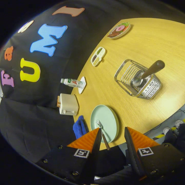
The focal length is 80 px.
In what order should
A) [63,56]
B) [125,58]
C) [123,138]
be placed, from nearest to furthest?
1. [123,138]
2. [125,58]
3. [63,56]

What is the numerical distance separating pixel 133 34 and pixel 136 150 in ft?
1.615

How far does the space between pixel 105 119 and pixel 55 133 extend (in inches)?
26.81

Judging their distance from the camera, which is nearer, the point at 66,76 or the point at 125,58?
the point at 125,58

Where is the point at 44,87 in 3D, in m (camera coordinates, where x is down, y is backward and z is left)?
(-0.058, -0.786, 0.520)

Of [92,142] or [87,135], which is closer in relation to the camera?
[92,142]

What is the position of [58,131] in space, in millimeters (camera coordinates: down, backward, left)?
(449, -749, 385)

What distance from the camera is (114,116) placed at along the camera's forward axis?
11.06 inches

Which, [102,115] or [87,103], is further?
[87,103]

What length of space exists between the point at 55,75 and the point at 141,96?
762 mm

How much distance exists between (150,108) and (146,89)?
0.073m

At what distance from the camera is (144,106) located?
212 mm

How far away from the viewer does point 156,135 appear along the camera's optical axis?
2.029 feet

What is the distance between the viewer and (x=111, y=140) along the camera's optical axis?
28.4 cm

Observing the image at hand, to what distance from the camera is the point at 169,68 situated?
0.495 feet

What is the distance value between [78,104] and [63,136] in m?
0.455

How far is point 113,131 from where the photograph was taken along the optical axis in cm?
29.2

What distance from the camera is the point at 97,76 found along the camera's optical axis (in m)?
0.501

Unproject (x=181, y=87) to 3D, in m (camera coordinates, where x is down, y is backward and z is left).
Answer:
(-0.018, -0.118, -0.212)

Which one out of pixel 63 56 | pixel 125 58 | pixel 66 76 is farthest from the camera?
pixel 66 76

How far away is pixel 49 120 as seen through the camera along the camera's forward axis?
80.1 cm

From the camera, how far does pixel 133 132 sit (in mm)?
103

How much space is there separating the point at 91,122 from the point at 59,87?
59.4 cm
